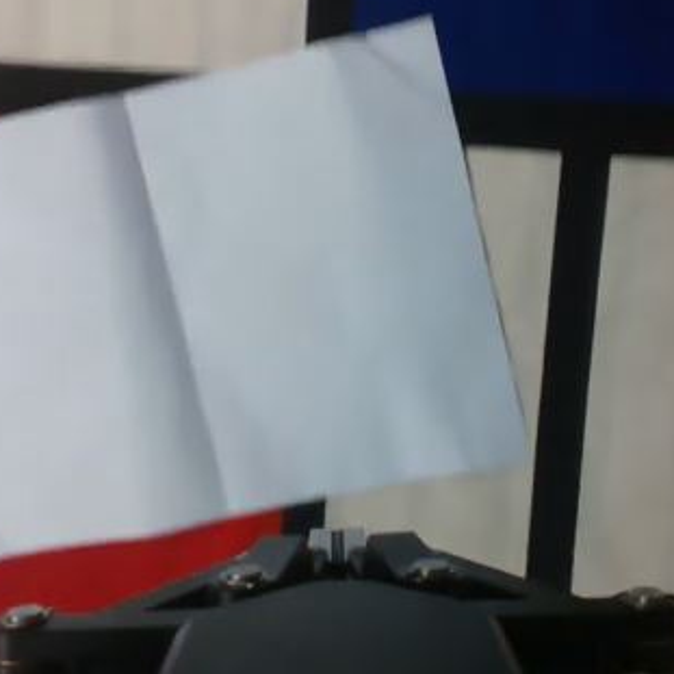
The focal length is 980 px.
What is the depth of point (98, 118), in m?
0.46
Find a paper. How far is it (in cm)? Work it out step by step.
Pixel: (178, 271)
Edges: (135, 93), (232, 513)
Size in the image = sqrt((232 - 135)^2 + (513 - 93)^2) = 431 px
True size ≈ 20.4 cm
Distance from the camera = focal length * true size / size in the image = 980 * 20.4 / 431 = 46.4 cm
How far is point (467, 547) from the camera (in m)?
0.46
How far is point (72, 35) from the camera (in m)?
0.45
